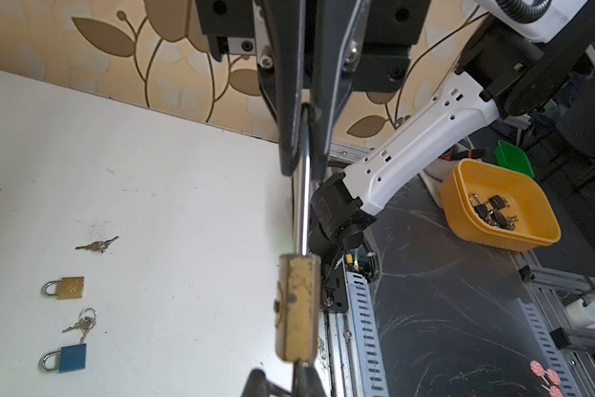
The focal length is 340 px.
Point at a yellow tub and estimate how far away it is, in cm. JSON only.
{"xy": [480, 178], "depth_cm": 77.2}
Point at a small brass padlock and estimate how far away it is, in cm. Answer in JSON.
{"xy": [69, 290], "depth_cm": 41.8}
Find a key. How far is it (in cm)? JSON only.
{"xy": [100, 246], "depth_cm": 46.8}
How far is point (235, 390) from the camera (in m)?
0.41
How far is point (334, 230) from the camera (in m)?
0.48
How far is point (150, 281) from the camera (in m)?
0.46
